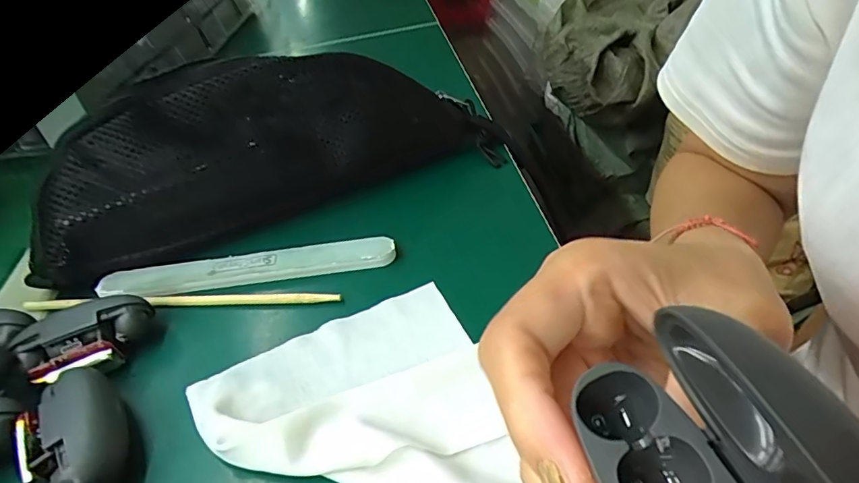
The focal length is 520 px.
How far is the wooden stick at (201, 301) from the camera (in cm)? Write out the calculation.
Opposite edges: (23, 305), (342, 297)
Real size ≈ 18.0 cm
Size in pixels = √((342 - 23)² + (305 - 297)²) = 319 px
Distance = focal length × real size / size in pixels = 520 × 18.0 / 319 = 29.3 cm
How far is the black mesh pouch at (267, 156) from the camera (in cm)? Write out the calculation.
Opposite edges: (26, 283), (502, 129)
Real size ≈ 32.2 cm
Size in pixels = √((502 - 26)² + (283 - 129)²) = 500 px
Distance = focal length × real size / size in pixels = 520 × 32.2 / 500 = 33.5 cm
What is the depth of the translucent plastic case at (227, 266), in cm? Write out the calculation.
Opposite edges: (94, 290), (396, 249)
Real size ≈ 17.9 cm
Size in pixels = √((396 - 94)² + (290 - 249)²) = 305 px
Distance = focal length × real size / size in pixels = 520 × 17.9 / 305 = 30.5 cm
